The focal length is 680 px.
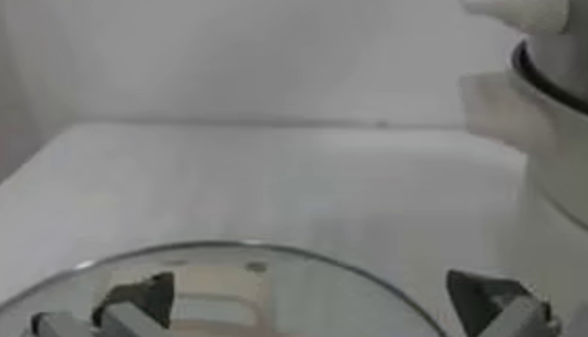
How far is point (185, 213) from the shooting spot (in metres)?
0.526

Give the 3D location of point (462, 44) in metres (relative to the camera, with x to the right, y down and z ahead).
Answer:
(0.161, -0.120, 0.650)

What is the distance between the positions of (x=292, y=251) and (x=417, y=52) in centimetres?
28.4

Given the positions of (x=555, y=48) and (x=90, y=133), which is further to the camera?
(x=90, y=133)

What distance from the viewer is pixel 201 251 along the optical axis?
469 mm

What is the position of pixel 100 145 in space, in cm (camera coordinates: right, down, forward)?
(-18.9, -2.3, 65.8)

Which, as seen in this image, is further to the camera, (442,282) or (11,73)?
(11,73)

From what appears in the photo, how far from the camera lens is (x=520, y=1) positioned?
307 millimetres

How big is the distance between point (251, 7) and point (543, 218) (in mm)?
396

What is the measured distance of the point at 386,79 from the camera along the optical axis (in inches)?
26.48

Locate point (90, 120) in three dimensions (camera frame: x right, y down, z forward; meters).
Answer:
(-0.220, -0.052, 0.722)

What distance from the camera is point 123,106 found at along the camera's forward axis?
2.342 feet

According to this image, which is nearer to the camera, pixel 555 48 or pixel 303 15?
pixel 555 48

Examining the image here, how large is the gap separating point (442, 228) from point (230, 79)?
28.9 centimetres

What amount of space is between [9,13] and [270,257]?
0.422m

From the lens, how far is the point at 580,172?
1.019 feet

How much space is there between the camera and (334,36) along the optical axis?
661mm

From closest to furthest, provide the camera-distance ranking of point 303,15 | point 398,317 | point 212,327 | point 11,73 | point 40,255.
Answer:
point 212,327
point 398,317
point 40,255
point 303,15
point 11,73

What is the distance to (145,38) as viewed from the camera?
68.2 centimetres

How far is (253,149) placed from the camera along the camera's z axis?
641 mm

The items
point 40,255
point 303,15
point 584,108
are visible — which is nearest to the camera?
point 584,108

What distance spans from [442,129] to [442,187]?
0.129 m

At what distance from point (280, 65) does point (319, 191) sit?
17.3cm
